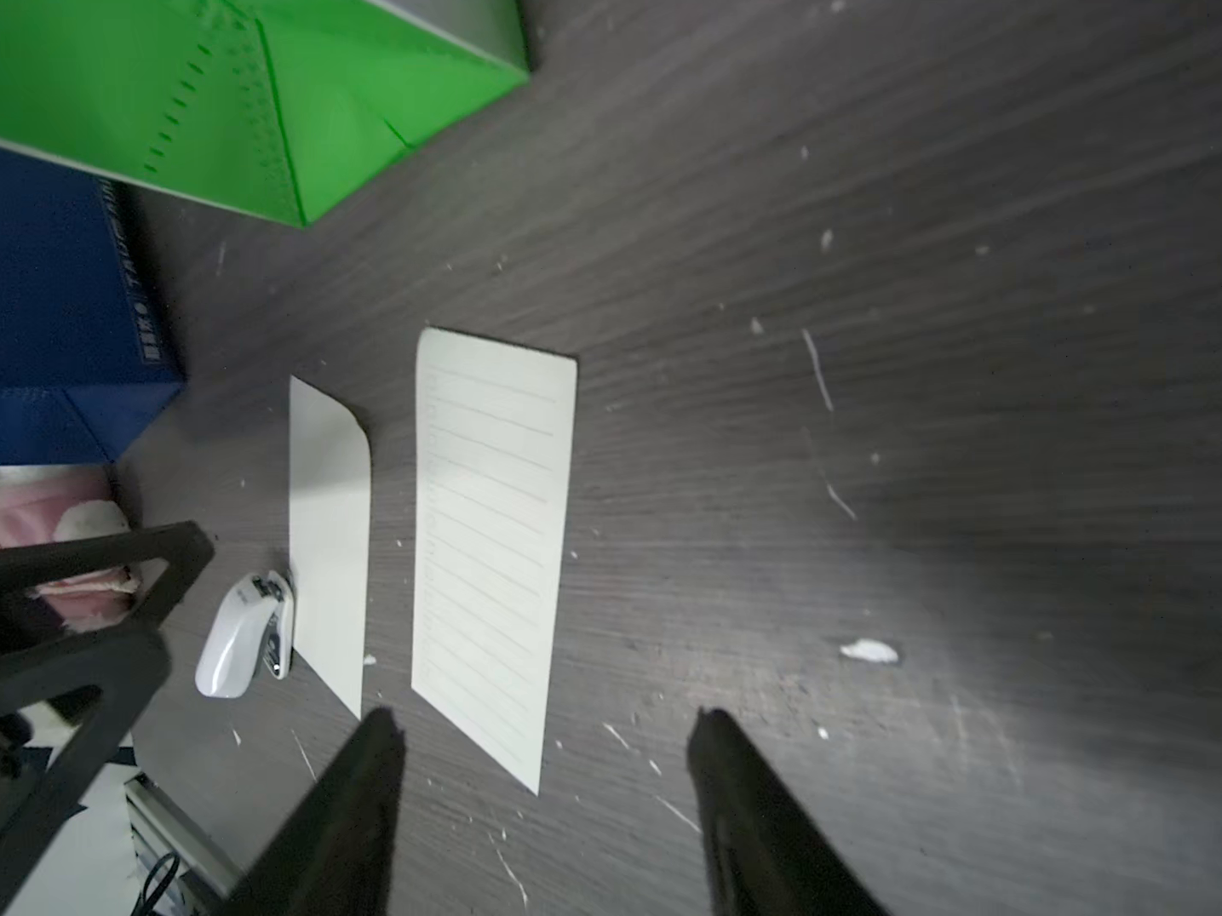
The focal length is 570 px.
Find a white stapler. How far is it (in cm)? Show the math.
Location: (255, 609)
Edge pixels: (240, 695), (252, 573)
Size in the image = √((252 - 240)² + (695 - 573)²) = 123 px
Physical size ≈ 5.9 cm
Depth = focal length · physical size / size in the image = 570 · 5.9 / 123 = 27.3 cm
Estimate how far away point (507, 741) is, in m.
0.20
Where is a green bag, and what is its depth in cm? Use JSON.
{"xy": [221, 48], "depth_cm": 15.3}
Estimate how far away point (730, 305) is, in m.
0.13
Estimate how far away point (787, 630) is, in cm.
13.1
